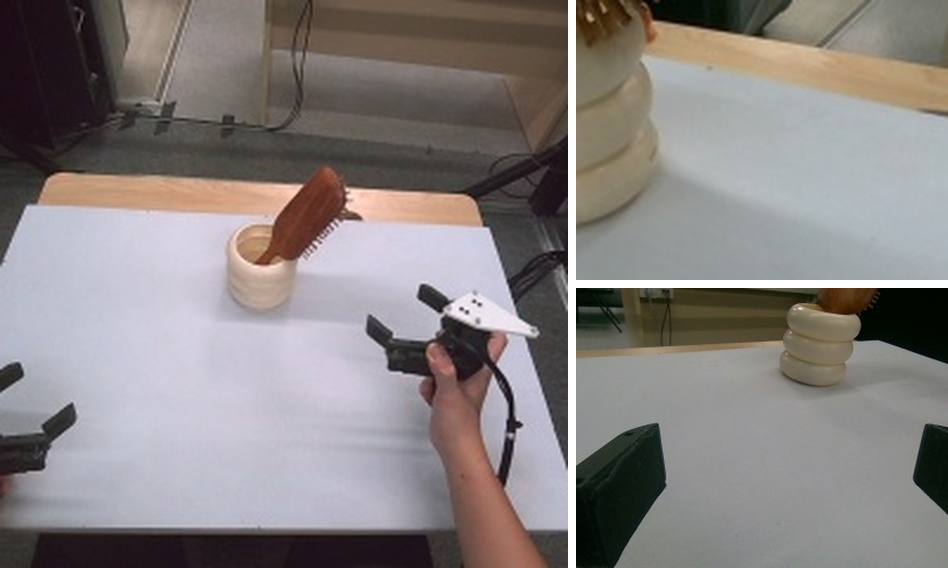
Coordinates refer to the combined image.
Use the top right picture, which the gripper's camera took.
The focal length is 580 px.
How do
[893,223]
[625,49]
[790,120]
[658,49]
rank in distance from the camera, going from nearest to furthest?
[625,49]
[893,223]
[790,120]
[658,49]

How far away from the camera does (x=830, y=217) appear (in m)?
0.285

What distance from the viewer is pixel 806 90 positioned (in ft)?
1.277

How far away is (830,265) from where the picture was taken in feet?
0.849

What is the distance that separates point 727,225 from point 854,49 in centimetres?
183.0

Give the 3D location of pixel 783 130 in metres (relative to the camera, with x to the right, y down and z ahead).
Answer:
(0.011, -0.005, 0.351)

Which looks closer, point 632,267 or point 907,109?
point 632,267

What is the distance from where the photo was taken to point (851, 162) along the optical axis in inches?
12.75

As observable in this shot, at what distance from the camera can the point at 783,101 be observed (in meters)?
0.379

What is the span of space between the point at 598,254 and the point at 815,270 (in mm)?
98

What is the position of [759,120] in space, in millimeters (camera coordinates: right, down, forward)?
(-3, -12, 360)

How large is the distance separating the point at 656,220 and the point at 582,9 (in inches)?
4.52

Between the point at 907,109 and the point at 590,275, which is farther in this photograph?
the point at 907,109

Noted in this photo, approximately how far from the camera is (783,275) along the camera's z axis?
25.3cm

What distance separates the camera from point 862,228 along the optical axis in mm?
280

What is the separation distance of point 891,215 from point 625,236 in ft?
0.416

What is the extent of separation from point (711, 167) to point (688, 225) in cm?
4.9

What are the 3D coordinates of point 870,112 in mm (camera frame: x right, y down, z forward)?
(63, -16, 367)

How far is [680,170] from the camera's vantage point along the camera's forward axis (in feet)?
1.037

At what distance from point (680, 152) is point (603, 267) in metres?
0.097

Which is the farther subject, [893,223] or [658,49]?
[658,49]

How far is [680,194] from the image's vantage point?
29.8 centimetres

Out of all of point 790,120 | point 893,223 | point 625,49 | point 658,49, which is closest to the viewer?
point 625,49
